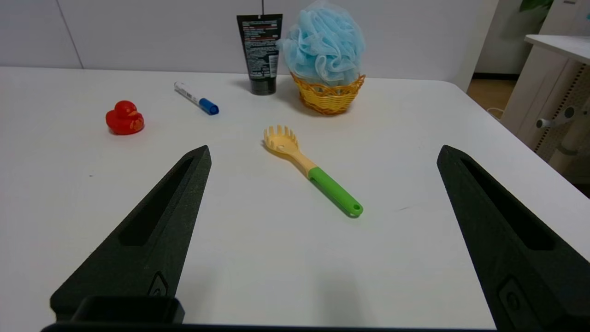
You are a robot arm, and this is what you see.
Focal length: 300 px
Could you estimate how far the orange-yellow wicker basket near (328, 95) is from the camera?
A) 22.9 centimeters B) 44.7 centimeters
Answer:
B)
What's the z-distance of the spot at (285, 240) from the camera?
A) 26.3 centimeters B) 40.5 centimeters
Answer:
A)
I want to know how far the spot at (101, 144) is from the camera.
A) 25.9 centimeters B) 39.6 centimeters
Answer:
B)
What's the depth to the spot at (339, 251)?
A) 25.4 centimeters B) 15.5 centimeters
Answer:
A)
